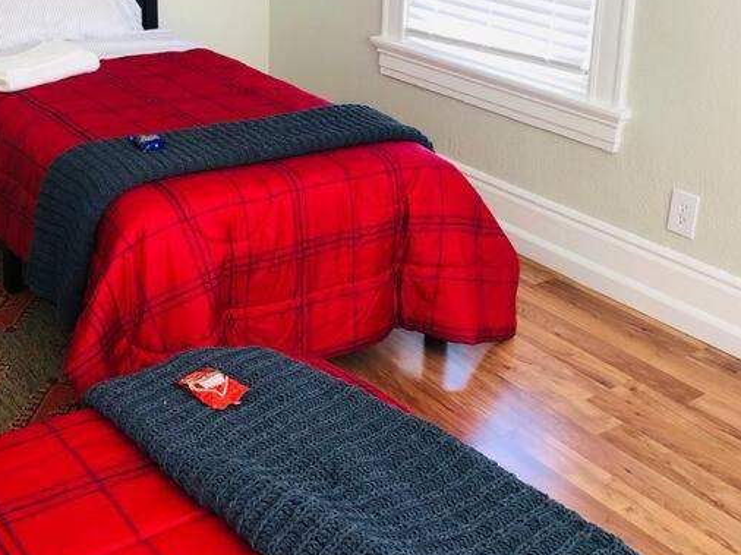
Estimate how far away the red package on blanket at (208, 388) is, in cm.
171.2
